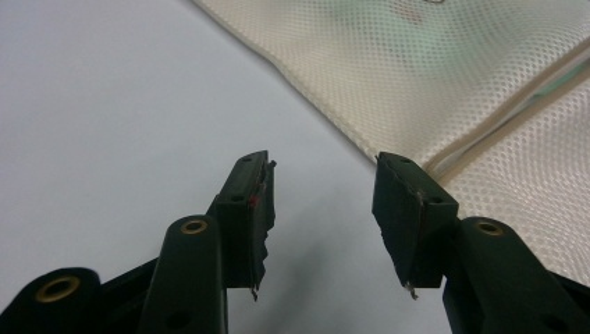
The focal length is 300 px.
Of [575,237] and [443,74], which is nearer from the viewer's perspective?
[575,237]

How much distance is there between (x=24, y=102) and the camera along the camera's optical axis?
0.594 feet

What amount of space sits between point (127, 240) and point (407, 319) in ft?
0.416

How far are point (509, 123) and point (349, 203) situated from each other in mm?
101

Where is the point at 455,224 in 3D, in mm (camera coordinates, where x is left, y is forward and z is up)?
(-39, 72, -14)

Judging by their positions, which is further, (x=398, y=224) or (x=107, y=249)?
(x=107, y=249)

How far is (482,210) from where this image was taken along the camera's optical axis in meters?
0.144

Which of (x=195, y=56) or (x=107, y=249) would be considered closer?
(x=107, y=249)

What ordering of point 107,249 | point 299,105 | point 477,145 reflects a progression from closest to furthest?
1. point 107,249
2. point 477,145
3. point 299,105

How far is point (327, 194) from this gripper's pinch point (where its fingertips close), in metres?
0.044

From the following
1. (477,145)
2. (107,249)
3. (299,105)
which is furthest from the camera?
(299,105)

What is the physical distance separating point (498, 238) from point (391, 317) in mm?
74

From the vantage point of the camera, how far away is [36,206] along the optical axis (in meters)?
0.144

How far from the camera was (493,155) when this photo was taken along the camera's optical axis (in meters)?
0.158

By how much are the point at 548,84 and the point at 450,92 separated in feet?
0.167

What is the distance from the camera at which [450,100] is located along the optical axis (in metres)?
0.185

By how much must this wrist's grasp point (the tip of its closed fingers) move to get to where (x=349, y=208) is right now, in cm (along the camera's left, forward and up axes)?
(-1.8, 3.9, -1.3)

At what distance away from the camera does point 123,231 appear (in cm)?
13.9

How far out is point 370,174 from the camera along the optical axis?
165 mm

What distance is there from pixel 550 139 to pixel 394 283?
0.118 m

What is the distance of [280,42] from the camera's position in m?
0.216

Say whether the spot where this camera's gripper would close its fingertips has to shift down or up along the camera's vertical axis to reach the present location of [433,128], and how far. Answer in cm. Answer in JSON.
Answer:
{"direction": "up", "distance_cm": 3.0}

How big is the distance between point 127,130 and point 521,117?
222 millimetres

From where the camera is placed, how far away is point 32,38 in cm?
21.5

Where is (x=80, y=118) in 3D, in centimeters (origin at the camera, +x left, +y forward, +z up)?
(12.7, 17.6, 2.8)

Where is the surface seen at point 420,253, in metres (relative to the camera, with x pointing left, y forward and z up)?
(-0.031, 0.075, -0.022)

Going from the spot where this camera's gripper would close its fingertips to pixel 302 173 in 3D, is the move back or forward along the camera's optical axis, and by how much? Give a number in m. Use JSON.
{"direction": "forward", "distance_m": 0.050}
